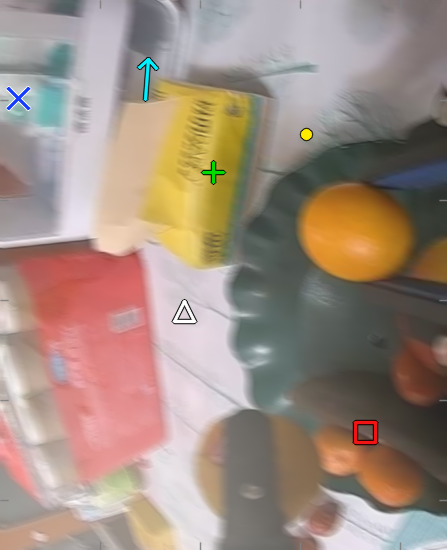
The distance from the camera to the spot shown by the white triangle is 40.3cm.
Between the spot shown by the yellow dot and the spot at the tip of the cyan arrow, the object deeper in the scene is the spot at the tip of the cyan arrow.
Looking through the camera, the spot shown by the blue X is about 27.7cm away.
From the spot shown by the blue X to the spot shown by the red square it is 37.0cm.
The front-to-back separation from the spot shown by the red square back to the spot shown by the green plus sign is 5.2cm.
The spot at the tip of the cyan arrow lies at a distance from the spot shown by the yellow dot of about 20.3cm.
